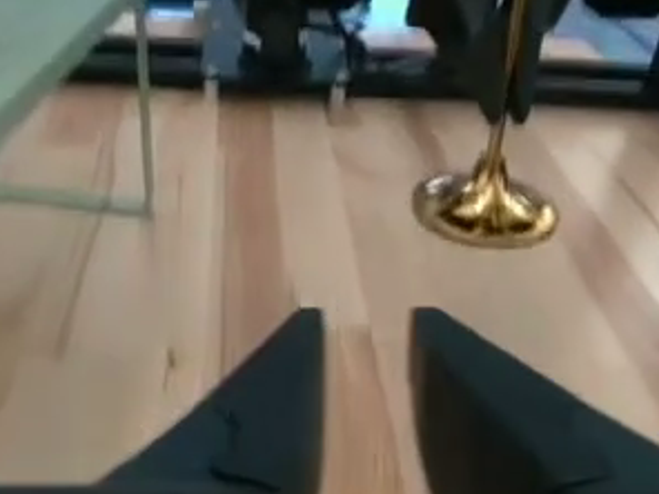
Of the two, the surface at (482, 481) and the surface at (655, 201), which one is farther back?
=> surface at (655, 201)
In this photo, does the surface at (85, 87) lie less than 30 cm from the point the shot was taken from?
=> no
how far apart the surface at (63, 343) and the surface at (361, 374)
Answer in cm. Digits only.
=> 15.2
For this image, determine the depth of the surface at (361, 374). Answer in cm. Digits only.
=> 36.8
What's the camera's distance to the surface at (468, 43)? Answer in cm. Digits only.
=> 29.9
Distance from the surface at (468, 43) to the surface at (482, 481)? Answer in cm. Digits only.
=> 25.2
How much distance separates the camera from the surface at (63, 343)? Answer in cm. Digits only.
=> 36.4
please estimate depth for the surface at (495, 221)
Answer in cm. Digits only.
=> 48.2
